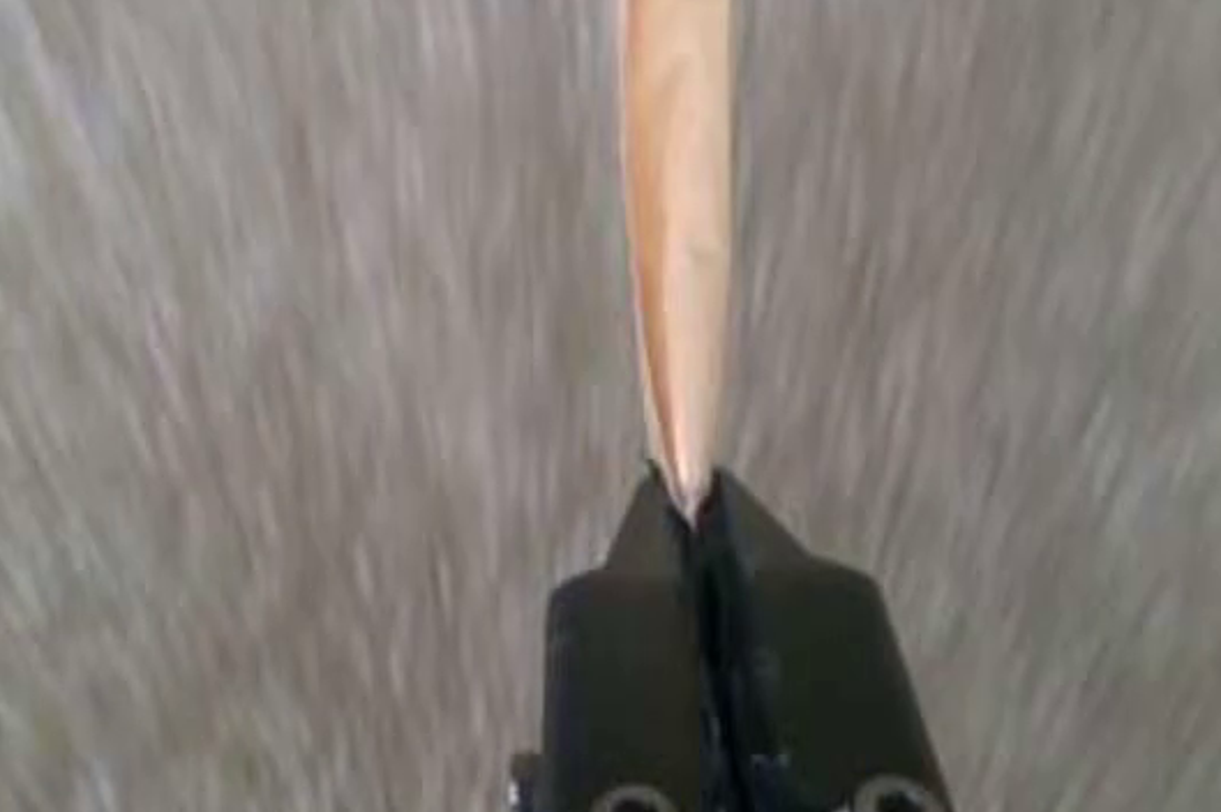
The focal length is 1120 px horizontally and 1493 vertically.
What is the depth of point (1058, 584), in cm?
14.5
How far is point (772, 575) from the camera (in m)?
0.120
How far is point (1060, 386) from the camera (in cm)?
14.8
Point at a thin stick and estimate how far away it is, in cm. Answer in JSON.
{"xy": [675, 68], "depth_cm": 14.2}
